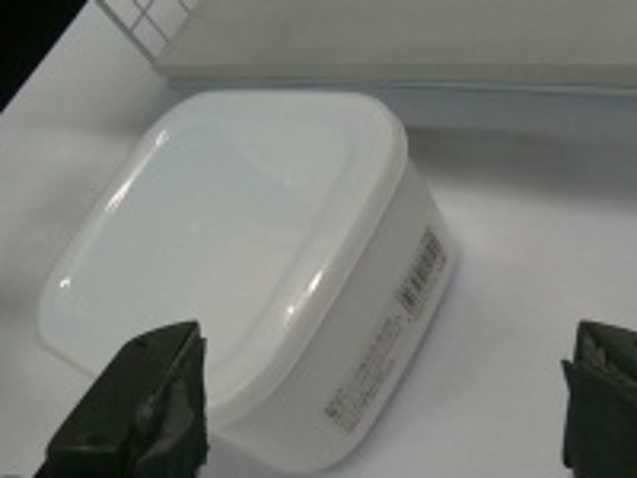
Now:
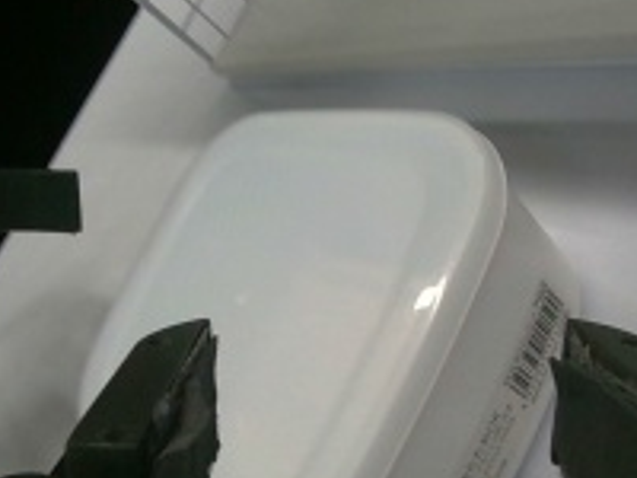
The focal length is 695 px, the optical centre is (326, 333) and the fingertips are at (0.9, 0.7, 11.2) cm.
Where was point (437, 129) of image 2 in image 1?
[361, 105]
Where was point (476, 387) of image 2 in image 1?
[373, 299]
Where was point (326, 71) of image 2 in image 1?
[259, 77]
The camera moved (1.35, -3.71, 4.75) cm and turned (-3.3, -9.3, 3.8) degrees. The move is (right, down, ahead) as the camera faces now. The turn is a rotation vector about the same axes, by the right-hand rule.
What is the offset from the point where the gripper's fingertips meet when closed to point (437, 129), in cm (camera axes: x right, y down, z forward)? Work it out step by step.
Same point in image 1: (361, 105)
Lens distortion: small
With the camera's turn undone = (361, 105) rotated by (3.3, 9.3, -3.8) degrees = (461, 49)
Disparity in y = 49 - 129 = -80 px
Pixels from centre = 49 - 333 = -284 px
Depth = (focal length · move down - pixels from centre · move ahead) / disparity = (695 · (-3.71) - (-284) · 4.75) / (-80) = (-2578.45 - (-1349)) / (-80) = -1229.45 / (-80) = 15.4 cm
Right of the camera = (x - centre x) · depth / focal length = (437 - 326) · 15.4 / 695 = 2.5 cm
Down from the camera = (y - centre y) · depth / focal length = (129 - 333) · 15.4 / 695 = -4.5 cm
From the fingertips = (right, down, depth) - fingertips = (2.5, -4.5, 15.4) - (0.9, 0.7, 11.2) = (1.6, -5.2, 4.2) cm
Between the fingers? no
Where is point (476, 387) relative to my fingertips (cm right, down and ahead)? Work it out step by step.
Same point in image 1: (373, 299)
Lens distortion: small
With the camera's turn undone = (373, 299) rotated by (3.3, 9.3, -3.8) degrees = (485, 250)
Disparity in y = 250 - 387 = -137 px
Pixels from centre = 250 - 333 = -83 px
Depth = (focal length · move down - pixels from centre · move ahead) / disparity = (695 · (-3.71) - (-83) · 4.75) / (-137) = (-2578.45 - (-394.25)) / (-137) = -2184.2 / (-137) = 15.9 cm
Right of the camera = (x - centre x) · depth / focal length = (476 - 326) · 15.9 / 695 = 3.4 cm
Down from the camera = (y - centre y) · depth / focal length = (387 - 333) · 15.9 / 695 = 1.2 cm
From the fingertips = (right, down, depth) - fingertips = (3.4, 1.2, 15.9) - (0.9, 0.7, 11.2) = (2.5, 0.5, 4.7) cm
Between the fingers? no
